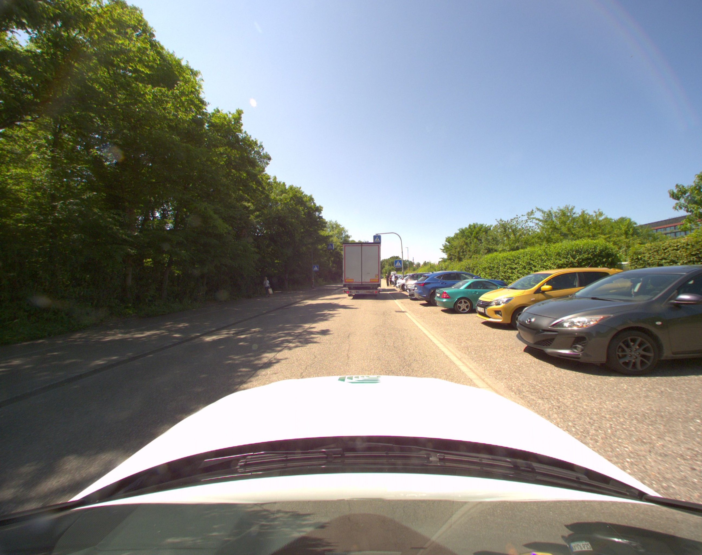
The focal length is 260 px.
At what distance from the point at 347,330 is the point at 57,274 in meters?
10.1

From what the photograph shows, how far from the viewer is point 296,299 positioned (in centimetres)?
1930

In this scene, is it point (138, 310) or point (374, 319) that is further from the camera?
point (138, 310)

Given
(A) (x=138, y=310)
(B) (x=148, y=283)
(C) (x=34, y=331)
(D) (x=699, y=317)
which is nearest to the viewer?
(D) (x=699, y=317)

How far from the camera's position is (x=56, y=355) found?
5.60 m

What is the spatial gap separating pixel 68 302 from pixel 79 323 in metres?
1.14

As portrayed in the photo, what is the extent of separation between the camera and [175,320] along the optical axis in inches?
394

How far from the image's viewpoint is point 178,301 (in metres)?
13.2

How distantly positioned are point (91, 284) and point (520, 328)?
14.6 metres

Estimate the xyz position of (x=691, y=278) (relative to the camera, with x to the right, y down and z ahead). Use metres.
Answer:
(5.35, 0.04, 4.19)

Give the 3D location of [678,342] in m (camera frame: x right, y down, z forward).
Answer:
(4.55, 0.93, 3.70)

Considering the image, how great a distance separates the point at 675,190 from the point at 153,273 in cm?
2037

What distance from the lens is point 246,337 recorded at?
6818 mm

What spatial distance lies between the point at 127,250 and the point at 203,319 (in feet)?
12.2

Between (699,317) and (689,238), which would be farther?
(689,238)

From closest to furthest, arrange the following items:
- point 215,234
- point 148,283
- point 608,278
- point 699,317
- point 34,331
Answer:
point 699,317
point 608,278
point 34,331
point 148,283
point 215,234

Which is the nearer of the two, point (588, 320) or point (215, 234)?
point (588, 320)

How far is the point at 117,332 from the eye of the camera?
7.76 m

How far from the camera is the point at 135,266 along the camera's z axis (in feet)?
39.7

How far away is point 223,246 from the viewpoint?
1729 cm

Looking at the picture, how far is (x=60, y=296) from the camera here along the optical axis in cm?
878

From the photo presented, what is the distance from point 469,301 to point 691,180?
22.4ft

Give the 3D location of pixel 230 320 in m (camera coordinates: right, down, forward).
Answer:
(-4.80, 1.67, 10.03)
